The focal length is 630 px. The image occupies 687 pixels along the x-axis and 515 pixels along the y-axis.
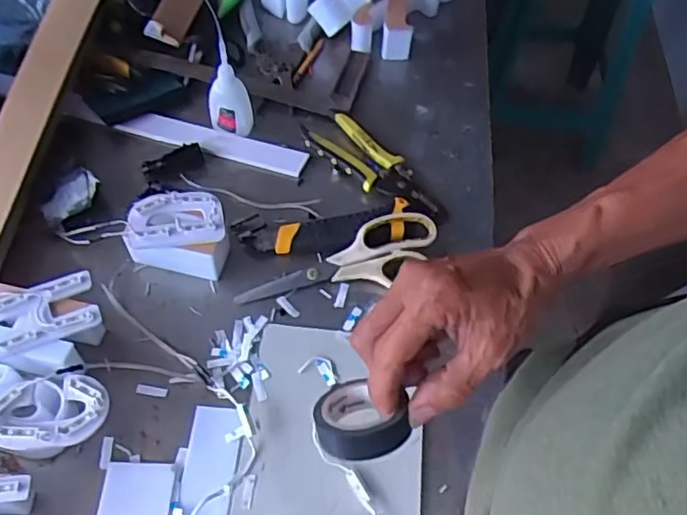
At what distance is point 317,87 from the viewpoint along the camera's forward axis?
719 millimetres

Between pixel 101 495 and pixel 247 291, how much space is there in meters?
0.199

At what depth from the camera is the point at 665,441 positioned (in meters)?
0.256

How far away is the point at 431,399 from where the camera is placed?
36.3 cm

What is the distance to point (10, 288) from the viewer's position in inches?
19.76

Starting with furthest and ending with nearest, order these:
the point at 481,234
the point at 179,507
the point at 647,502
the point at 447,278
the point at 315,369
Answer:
the point at 481,234
the point at 315,369
the point at 179,507
the point at 447,278
the point at 647,502

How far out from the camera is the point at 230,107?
2.099ft

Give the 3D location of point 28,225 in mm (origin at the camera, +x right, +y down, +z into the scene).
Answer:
(-297, -30, 595)

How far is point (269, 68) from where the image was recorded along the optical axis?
718mm

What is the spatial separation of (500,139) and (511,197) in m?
0.160

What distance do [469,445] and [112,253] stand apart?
0.361 meters

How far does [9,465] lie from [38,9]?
54.8 centimetres

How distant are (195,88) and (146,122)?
7.2cm

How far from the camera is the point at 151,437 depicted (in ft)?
1.612

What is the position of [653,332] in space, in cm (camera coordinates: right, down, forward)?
(15.7, 3.8, 31.9)

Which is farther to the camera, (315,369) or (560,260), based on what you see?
(315,369)

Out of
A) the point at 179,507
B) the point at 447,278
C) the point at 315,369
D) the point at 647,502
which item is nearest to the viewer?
the point at 647,502

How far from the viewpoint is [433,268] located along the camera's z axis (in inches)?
14.37

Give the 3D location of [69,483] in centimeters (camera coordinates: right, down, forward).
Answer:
(-20.6, 17.0, 47.5)

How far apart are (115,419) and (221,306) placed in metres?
0.128

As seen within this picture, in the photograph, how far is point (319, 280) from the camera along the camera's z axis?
568 millimetres

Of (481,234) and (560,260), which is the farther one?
(481,234)

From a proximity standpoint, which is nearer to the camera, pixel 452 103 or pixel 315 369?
pixel 315 369
